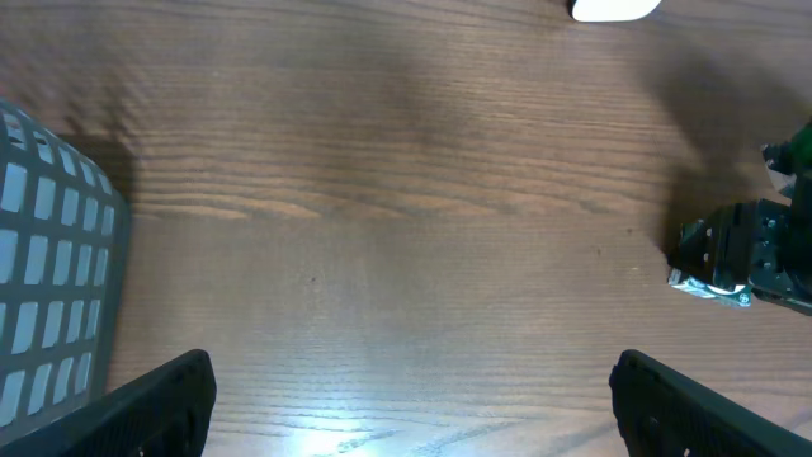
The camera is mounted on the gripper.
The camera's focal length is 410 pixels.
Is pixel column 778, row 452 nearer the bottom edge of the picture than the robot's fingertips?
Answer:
yes
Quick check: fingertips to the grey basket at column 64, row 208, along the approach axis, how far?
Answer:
15.7 centimetres
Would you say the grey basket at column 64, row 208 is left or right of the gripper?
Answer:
left
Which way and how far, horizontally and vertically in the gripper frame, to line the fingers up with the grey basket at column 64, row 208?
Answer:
left: 21.0 centimetres / down: 2.5 centimetres
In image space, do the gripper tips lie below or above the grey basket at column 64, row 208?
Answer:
below
